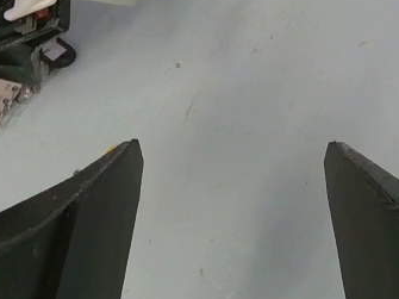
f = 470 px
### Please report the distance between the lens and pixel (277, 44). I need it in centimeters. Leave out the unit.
33.2

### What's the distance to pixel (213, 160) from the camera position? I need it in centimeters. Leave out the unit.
32.2

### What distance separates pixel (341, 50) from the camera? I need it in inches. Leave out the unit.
12.6

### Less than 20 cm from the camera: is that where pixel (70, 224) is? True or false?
true

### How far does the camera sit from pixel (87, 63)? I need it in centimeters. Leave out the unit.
36.4

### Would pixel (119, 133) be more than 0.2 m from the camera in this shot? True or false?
true

